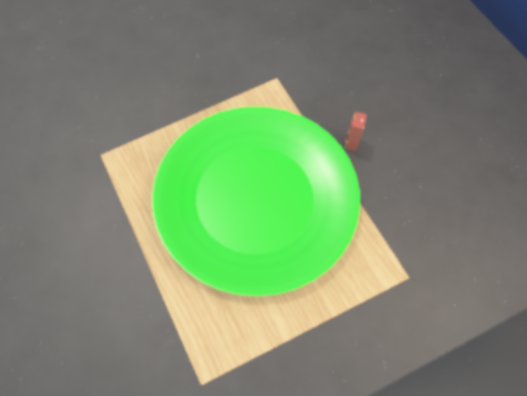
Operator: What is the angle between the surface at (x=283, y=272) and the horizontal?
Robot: Roughly 15°.
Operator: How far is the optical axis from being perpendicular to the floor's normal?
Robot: Roughly 66°.
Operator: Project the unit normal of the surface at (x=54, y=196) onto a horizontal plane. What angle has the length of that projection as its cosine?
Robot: Roughly 90°.
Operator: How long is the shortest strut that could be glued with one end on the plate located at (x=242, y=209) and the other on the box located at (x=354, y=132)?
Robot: Roughly 0.010 meters.
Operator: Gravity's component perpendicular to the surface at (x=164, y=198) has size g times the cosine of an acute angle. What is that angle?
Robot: Roughly 15°.
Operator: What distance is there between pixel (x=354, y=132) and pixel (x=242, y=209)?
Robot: Roughly 0.174 meters.
